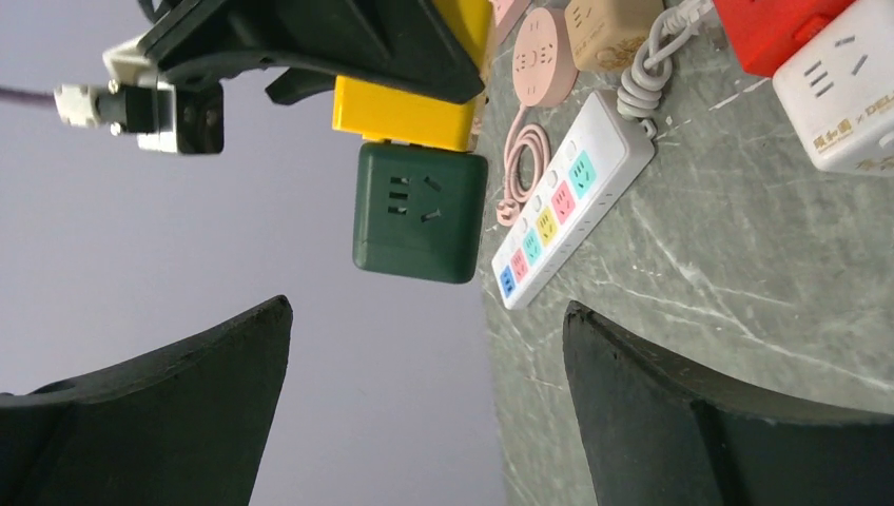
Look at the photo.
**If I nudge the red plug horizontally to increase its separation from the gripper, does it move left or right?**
right

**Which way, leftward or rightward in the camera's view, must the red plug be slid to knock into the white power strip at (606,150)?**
leftward

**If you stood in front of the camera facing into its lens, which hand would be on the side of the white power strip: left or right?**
left

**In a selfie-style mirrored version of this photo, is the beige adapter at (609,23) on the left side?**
yes

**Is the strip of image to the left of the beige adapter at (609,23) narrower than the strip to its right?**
no

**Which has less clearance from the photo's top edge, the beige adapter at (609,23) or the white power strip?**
the beige adapter

